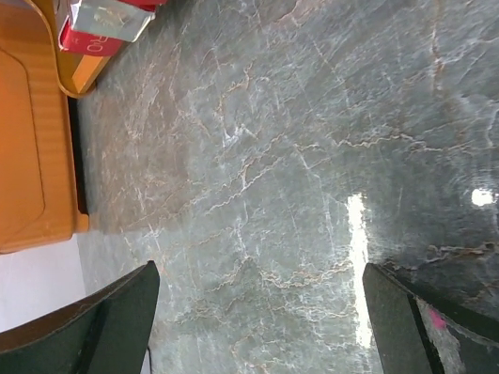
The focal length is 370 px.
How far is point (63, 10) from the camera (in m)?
0.24
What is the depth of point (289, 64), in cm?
17.3
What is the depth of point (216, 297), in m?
0.27
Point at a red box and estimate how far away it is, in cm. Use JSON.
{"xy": [76, 42], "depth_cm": 25.5}
